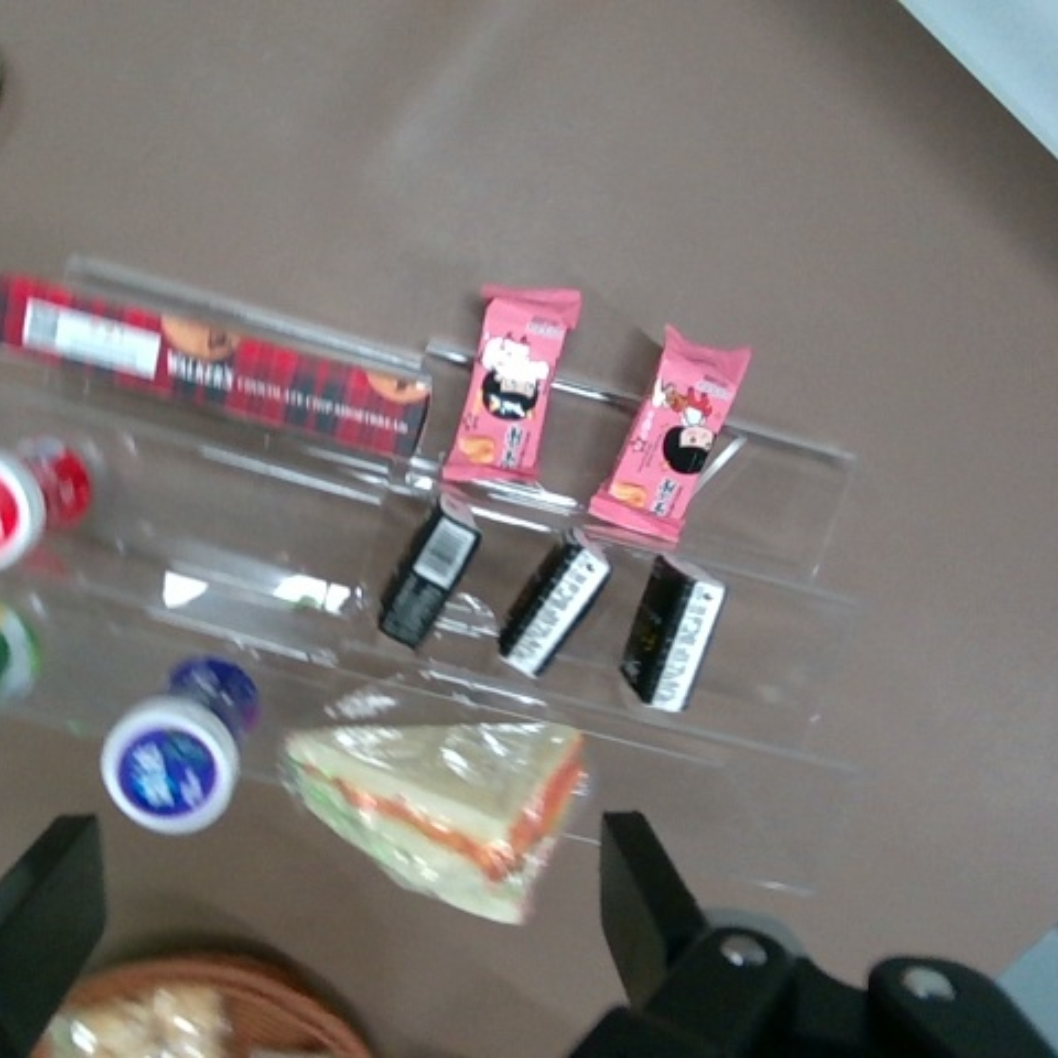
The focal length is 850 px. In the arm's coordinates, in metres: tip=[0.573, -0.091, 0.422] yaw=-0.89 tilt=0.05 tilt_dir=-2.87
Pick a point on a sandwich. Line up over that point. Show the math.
Sandwich: pixel (435, 812)
Spot straight below the gripper: (413, 502)
Error right in the picture: about 0.012 m
Error up in the picture: about -0.108 m
Picture right, in the arm's axes = (cos(yaw), sin(yaw)) = (cos(-0.89), sin(-0.89)) = (0.629, -0.777)
Picture up, in the arm's axes = (-sin(yaw), cos(yaw)) = (0.777, 0.629)
Move = error right * picture right + error up * picture up = 0.012 * (0.629, -0.777) + (-0.108) * (0.777, 0.629) = (-0.076, -0.077) m
Goal = tip + move = (0.573, -0.091) + (-0.076, -0.077) = (0.497, -0.168) m
Distance to move = sqrt((-0.076)^2 + (-0.077)^2) = 0.108 m
Lined up to begin with (within 0.02 m)? 0.108 >= 0.02, so no
